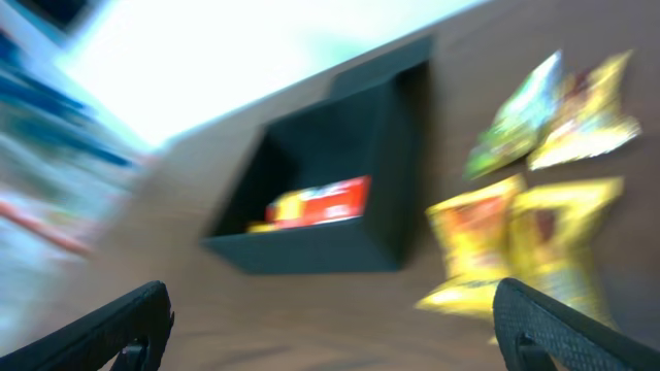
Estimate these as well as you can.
<question>What's the depth to the yellow packet at (468,217)? Roughly is fine.</question>
<answer>Estimated at 241 mm.</answer>
<question>How far must I translate sideways so my jaws align with the yellow packet at (468,217)? Roughly is fine.</question>
<answer>From here, 102 mm right.</answer>
